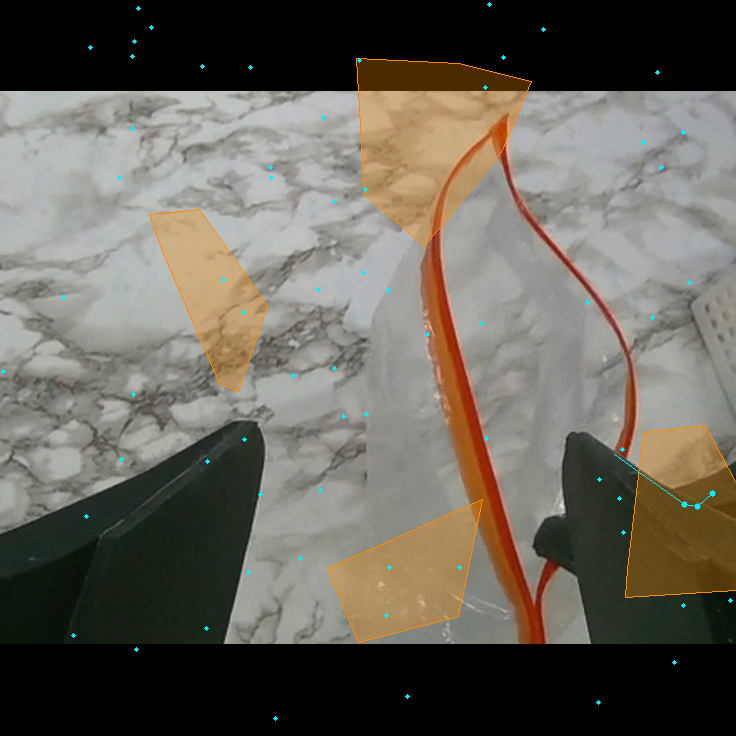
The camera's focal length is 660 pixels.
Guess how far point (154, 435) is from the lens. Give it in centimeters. 45.9 cm
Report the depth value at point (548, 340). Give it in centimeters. 54.2 cm
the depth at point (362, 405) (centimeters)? 49.3 cm
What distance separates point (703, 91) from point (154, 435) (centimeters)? 67.5 cm
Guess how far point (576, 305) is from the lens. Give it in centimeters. 55.8 cm
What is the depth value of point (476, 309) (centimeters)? 54.1 cm
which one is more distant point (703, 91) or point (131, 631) point (703, 91)
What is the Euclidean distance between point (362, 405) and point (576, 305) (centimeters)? 21.3 cm
